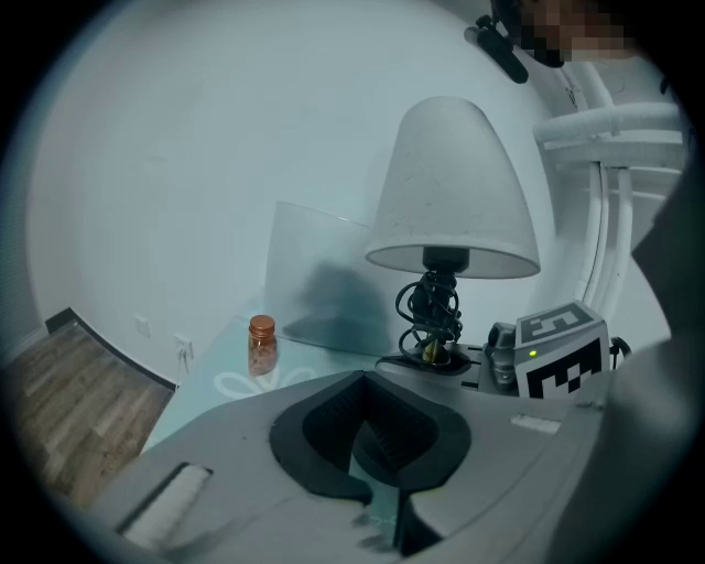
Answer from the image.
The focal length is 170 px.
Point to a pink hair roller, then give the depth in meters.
I can't spot any pink hair roller.
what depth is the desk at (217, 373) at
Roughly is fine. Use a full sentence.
Along the camera's viewing axis, the desk at (217, 373) is 0.17 m out.
